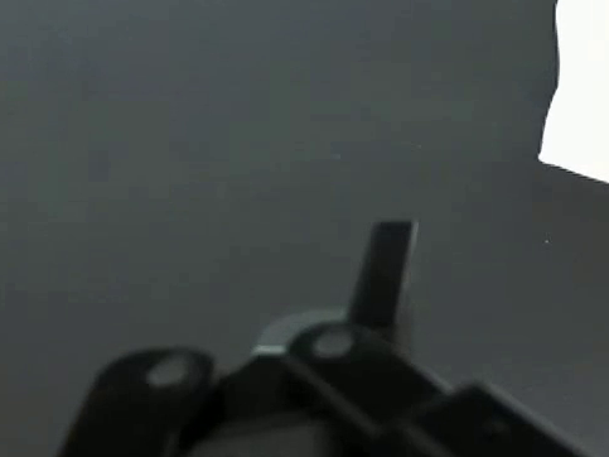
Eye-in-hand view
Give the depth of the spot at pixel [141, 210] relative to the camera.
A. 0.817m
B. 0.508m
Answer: B. 0.508m
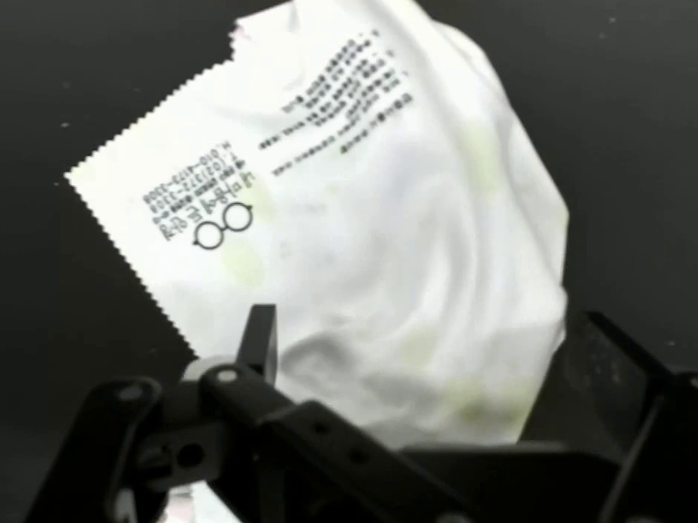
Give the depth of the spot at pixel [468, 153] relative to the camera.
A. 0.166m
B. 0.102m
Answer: A. 0.166m
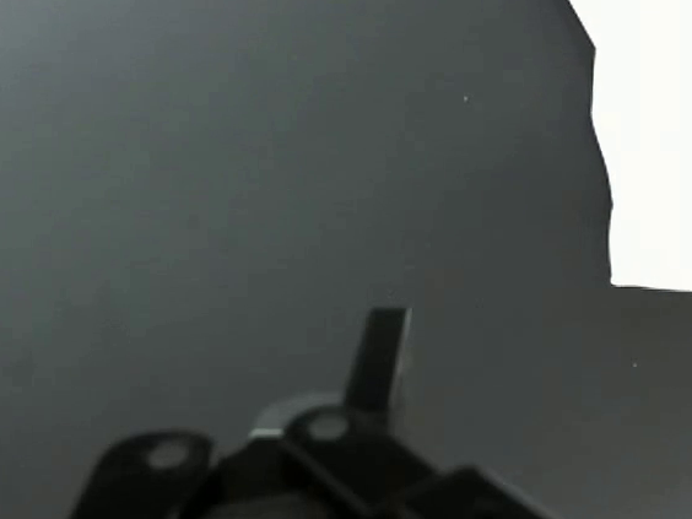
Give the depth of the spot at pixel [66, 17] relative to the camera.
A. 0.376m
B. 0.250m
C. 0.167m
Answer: A. 0.376m
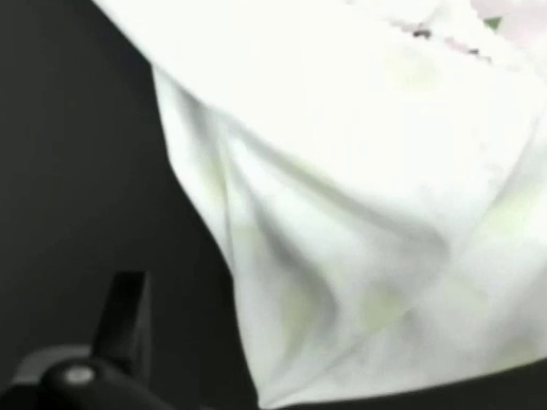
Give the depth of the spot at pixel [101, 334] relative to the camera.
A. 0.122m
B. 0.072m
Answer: A. 0.122m
